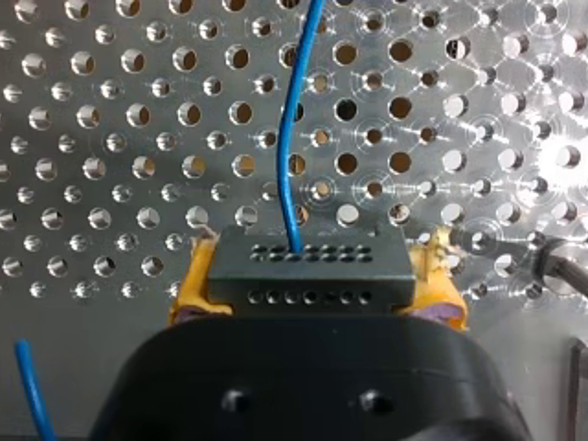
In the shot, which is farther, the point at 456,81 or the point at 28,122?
the point at 28,122

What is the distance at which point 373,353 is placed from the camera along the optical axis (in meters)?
0.08

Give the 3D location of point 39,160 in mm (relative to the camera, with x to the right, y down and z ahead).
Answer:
(-102, -24, 225)

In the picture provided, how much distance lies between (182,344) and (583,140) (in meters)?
0.17

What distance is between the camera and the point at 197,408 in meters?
0.07

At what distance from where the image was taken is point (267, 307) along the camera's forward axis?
4.46 inches

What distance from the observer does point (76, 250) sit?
0.754 ft

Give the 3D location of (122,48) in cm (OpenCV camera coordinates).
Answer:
(-6.5, -6.5, 21.2)

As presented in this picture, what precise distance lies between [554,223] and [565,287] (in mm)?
25

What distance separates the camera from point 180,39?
0.21 m

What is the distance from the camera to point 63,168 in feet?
0.73

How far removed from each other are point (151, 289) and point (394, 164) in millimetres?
111

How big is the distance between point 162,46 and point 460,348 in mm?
171

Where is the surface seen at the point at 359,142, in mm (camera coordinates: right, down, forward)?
(25, -30, 208)

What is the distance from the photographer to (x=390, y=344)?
0.08m

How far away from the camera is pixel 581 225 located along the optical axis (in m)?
0.20

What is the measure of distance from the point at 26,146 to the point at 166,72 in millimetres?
66

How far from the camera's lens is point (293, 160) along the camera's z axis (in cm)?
21.5

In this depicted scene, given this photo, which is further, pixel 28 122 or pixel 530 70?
pixel 28 122
